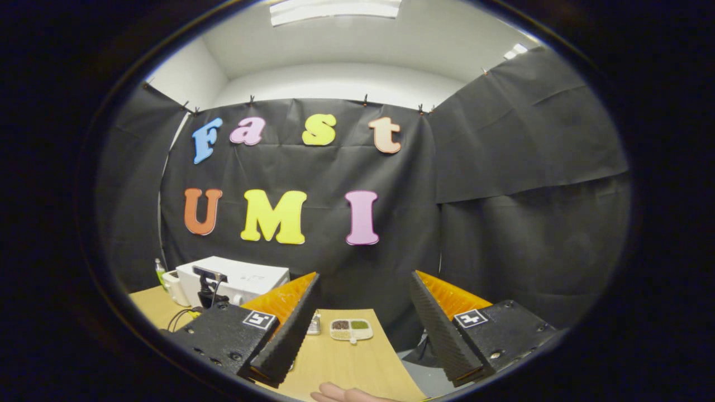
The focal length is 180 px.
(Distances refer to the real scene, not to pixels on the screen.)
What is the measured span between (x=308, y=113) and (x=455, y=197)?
104.2cm

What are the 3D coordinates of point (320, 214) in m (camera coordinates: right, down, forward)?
(-0.199, 0.053, 0.911)

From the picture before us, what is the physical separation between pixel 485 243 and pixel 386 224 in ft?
1.740

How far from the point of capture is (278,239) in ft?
2.786

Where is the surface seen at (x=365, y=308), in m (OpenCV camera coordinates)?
(0.038, 0.681, 0.886)

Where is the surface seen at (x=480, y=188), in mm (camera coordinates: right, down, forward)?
(567, -86, 705)

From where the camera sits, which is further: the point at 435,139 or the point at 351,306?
the point at 435,139

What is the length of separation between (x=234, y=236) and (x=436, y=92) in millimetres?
2180

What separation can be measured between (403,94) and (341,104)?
0.630 m

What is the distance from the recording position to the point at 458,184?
0.857m

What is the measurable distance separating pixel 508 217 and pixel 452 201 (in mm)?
374

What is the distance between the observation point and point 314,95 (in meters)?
1.067

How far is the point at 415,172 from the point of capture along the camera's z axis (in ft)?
3.404

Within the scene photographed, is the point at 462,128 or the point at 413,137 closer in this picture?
the point at 462,128

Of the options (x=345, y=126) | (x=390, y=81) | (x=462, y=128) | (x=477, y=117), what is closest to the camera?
(x=477, y=117)

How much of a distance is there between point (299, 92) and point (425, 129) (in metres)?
0.986

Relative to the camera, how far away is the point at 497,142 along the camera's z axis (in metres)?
0.578

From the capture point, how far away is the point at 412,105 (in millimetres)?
1221

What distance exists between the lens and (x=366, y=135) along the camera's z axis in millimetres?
1010

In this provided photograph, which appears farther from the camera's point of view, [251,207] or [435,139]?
[435,139]

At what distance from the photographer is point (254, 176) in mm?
866

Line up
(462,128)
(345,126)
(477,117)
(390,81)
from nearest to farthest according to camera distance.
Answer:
(477,117) < (462,128) < (345,126) < (390,81)

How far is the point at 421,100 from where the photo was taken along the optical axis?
126.8cm
